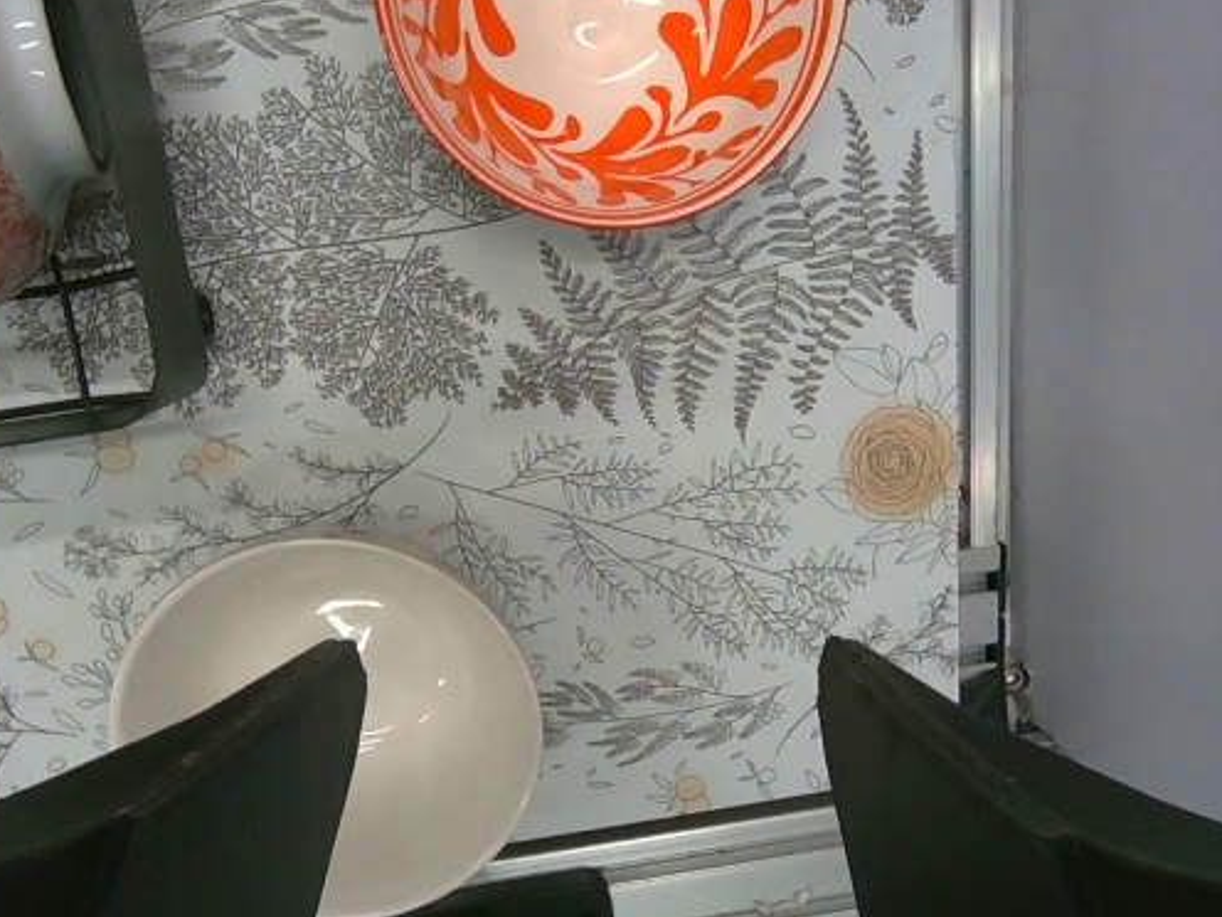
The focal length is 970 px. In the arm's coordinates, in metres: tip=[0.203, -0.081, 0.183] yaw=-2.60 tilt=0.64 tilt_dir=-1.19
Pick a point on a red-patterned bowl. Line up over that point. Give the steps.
Red-patterned bowl: at (614, 80)
Going straight down, the gripper lands at: (529, 466)
Offset right in the picture: about 0.025 m
Offset up in the picture: about 0.115 m
Picture right, in the arm's axes = (cos(yaw), sin(yaw)) = (cos(-2.60), sin(-2.60)) = (-0.857, -0.516)
Picture up, in the arm's axes = (-sin(yaw), cos(yaw)) = (0.516, -0.857)
Move = offset right * picture right + offset up * picture up = 0.025 * (-0.857, -0.516) + 0.115 * (0.516, -0.857) = (0.038, -0.111) m
New position = tip + move = (0.203, -0.081) + (0.038, -0.111) = (0.241, -0.192) m
Distance to move = sqrt(0.038^2 + (-0.111)^2) = 0.117 m
Lined up before moving (within 0.02 m)? 0.117 >= 0.02, so no
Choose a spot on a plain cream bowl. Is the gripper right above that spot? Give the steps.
Plain cream bowl: at (452, 728)
Going straight down, the gripper lands at: (529, 466)
Offset right in the picture: about -0.026 m
Offset up in the picture: about -0.082 m
Picture right, in the arm's axes = (cos(yaw), sin(yaw)) = (cos(-2.60), sin(-2.60)) = (-0.857, -0.516)
Picture up, in the arm's axes = (-sin(yaw), cos(yaw)) = (0.516, -0.857)
Move = offset right * picture right + offset up * picture up = -0.026 * (-0.857, -0.516) + (-0.082) * (0.516, -0.857) = (-0.020, 0.084) m
New position = tip + move = (0.203, -0.081) + (-0.020, 0.084) = (0.183, 0.003) m
Distance to move = sqrt((-0.020)^2 + 0.084^2) = 0.086 m
Lined up (within 0.02 m)? 0.086 >= 0.02, so no
